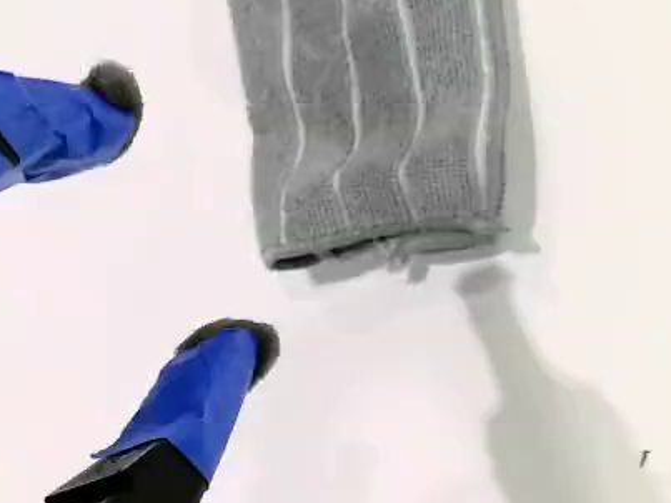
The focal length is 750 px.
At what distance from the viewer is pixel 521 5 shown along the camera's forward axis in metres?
0.23

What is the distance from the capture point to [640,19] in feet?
0.69

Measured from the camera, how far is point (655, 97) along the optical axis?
8.21 inches

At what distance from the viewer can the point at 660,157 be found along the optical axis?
20.6cm

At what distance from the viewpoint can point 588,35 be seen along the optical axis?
0.22 metres

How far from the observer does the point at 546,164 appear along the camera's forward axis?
0.22 meters

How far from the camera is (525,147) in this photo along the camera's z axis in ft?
0.74

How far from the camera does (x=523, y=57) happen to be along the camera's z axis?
225 mm

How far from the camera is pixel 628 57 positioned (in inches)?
8.39
